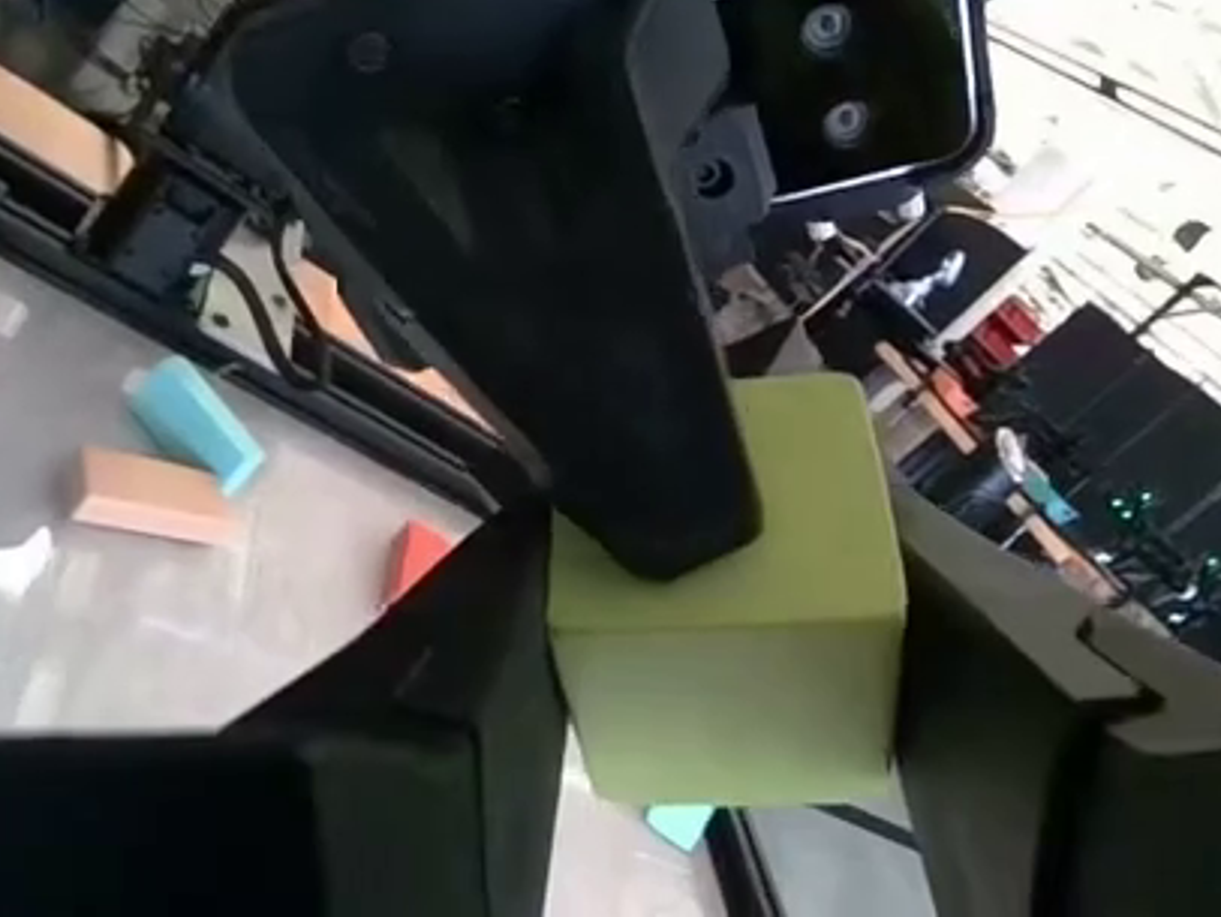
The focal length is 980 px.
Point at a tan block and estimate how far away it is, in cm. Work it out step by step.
Location: (157, 497)
Edges: (78, 483), (229, 510)
Size in the image = √((229 − 78)² + (510 − 483)²) = 153 px
Physical size ≈ 6.1 cm
Depth = focal length × physical size / size in the image = 980 × 6.1 / 153 = 39.1 cm
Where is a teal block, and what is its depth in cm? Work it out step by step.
Location: (184, 416)
Edges: (148, 378), (248, 478)
Size in the image = √((248 − 148)² + (478 − 378)²) = 141 px
Physical size ≈ 6.3 cm
Depth = focal length × physical size / size in the image = 980 × 6.3 / 141 = 43.8 cm
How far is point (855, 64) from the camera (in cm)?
16.4
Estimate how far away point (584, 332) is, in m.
0.096
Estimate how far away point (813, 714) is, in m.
0.089
